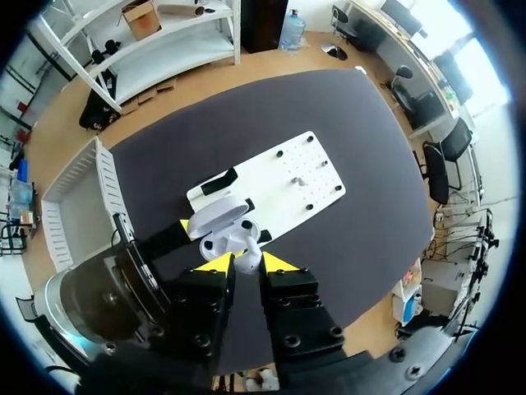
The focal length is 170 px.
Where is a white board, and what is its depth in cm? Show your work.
Pixel: (265, 177)
Opposite edges: (249, 160), (286, 231)
Span in pixels = √((286 - 249)² + (231 - 160)²) = 80 px
Real span ≈ 15.6 cm
Distance = focal length × real span / span in pixels = 170 × 15.6 / 80 = 33.1 cm
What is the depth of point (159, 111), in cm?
113.5
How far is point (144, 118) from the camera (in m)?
1.12
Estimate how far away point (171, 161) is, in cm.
33.4
